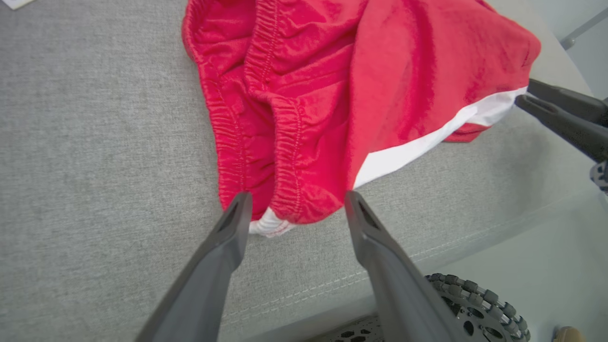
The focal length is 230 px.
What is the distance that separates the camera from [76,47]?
0.13 meters

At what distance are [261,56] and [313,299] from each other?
0.537 ft

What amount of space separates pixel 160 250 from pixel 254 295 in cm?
6.0

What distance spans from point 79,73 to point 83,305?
0.13 metres

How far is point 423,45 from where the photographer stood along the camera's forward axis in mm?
180

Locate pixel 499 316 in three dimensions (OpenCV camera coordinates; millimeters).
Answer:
(294, 202, 336)

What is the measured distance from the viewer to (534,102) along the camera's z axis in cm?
19.4

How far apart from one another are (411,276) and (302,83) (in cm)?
13.4

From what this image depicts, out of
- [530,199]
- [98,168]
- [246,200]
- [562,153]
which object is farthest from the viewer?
[562,153]

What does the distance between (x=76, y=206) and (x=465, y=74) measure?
28.8 cm

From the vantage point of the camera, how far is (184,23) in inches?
5.17

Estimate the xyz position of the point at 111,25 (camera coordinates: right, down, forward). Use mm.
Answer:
(-124, -101, 142)

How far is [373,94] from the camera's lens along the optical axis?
0.14 m

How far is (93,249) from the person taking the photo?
0.378ft

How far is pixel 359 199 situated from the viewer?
0.10 m

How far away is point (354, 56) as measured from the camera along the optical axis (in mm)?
150

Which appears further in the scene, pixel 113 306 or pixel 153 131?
pixel 153 131

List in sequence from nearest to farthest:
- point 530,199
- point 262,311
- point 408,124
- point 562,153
point 262,311, point 408,124, point 530,199, point 562,153

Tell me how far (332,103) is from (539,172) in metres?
0.28

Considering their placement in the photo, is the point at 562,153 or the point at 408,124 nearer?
the point at 408,124

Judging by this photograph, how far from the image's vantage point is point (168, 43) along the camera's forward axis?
15.0 centimetres

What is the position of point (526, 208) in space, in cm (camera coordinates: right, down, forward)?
(23.3, 2.8, 23.6)

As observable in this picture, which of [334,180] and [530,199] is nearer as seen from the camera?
[334,180]
